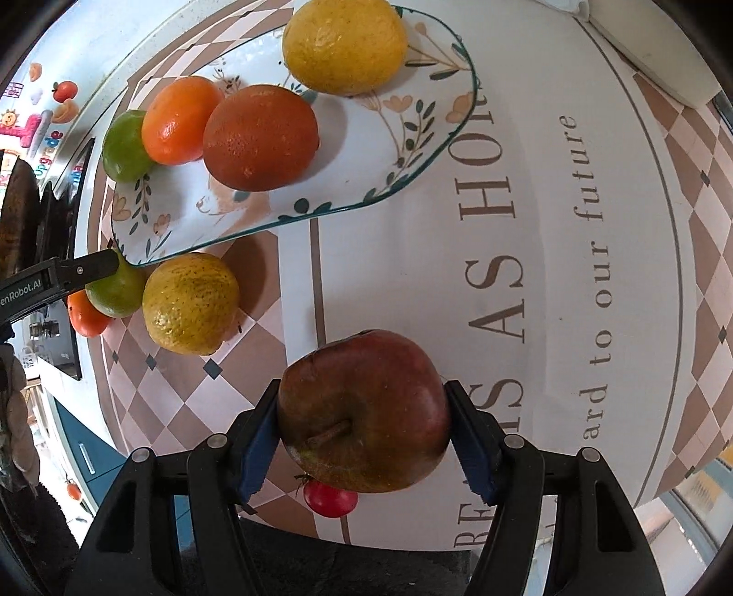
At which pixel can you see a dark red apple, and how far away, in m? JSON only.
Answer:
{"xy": [364, 413], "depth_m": 0.081}

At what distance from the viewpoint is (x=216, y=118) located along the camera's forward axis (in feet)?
0.29

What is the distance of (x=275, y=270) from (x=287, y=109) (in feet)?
0.28

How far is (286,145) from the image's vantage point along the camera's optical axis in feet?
0.32

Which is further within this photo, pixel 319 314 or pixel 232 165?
pixel 319 314

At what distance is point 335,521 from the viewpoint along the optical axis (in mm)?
155

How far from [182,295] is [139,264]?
83 millimetres

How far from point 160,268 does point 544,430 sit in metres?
0.22

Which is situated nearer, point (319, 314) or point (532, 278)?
point (532, 278)

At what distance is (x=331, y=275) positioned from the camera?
14.3 cm

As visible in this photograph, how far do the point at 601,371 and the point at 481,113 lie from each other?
15.3cm

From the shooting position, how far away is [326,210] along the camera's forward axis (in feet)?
0.36

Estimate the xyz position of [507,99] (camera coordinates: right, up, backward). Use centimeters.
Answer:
(8.1, 12.0, -11.1)

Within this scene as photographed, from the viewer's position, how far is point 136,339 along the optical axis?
19.4 centimetres

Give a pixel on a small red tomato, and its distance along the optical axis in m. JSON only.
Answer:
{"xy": [330, 500], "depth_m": 0.128}

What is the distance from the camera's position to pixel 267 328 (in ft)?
0.51

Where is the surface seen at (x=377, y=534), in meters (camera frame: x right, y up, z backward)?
(0.008, -0.151, -0.148)

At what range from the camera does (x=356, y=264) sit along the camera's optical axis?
0.14 meters

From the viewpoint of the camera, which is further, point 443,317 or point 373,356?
point 443,317
